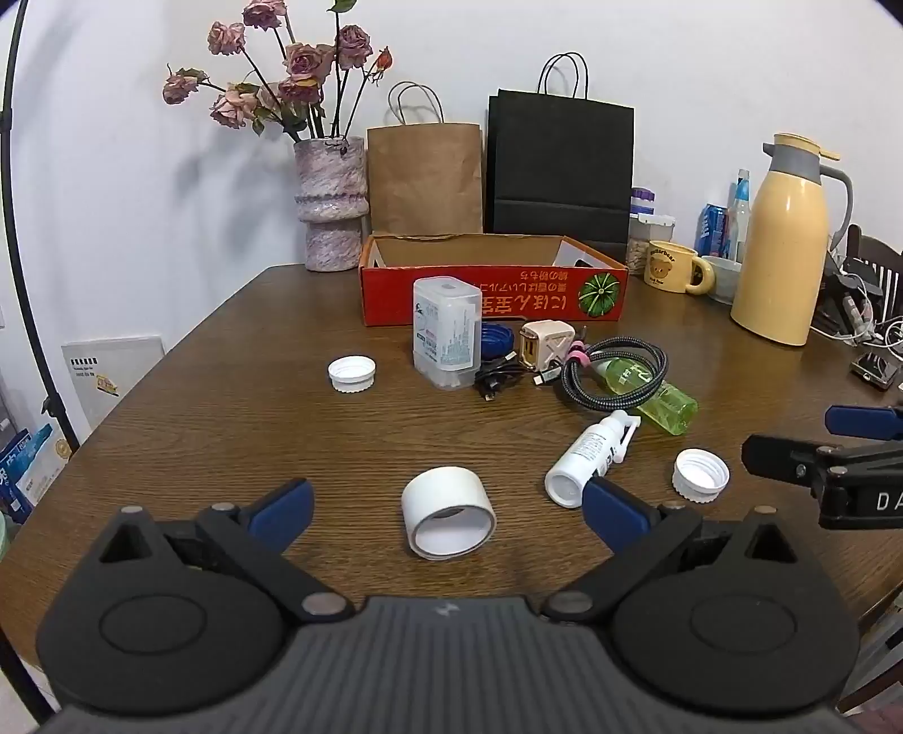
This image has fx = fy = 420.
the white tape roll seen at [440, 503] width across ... 4.2 centimeters
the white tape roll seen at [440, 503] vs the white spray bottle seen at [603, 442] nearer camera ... The white tape roll
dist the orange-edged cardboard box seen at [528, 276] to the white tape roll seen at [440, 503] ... 34.6 centimeters
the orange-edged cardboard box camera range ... 47.2 centimeters
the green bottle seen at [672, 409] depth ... 28.9 centimeters
